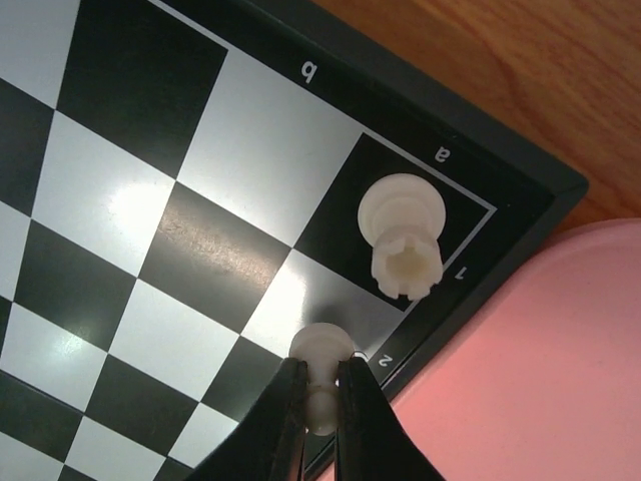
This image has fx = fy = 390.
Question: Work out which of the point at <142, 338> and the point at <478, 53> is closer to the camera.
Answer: the point at <478, 53>

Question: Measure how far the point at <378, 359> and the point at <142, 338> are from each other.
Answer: 6.8 cm

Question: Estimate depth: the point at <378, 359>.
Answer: 10.3 cm

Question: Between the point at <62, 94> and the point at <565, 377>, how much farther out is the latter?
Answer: 2.4 cm

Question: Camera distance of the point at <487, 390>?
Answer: 11.7 cm

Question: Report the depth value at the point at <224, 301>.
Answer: 10.3 cm

